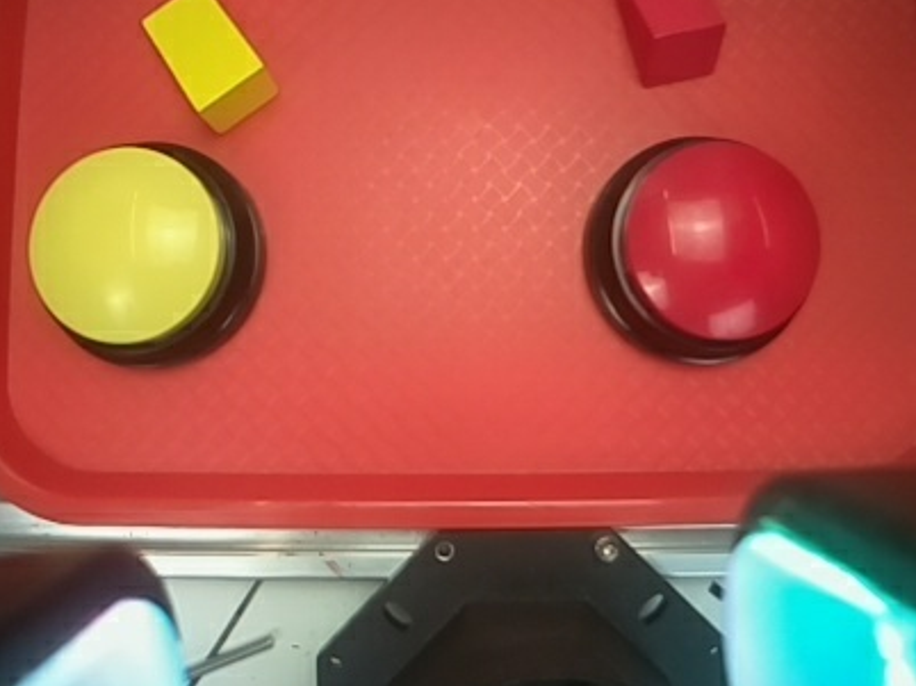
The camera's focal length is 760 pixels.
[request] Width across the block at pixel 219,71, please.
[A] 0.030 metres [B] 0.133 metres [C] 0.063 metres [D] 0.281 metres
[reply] A
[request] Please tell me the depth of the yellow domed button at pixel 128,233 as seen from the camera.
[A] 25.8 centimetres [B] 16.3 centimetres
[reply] A
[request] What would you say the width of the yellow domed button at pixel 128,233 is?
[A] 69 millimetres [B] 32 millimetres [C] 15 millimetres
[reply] A
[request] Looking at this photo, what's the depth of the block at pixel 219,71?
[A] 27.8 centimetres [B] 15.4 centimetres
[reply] A
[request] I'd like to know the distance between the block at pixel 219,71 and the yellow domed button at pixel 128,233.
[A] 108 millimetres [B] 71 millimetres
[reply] B
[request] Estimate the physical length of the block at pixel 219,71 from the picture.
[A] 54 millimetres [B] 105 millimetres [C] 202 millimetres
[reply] A
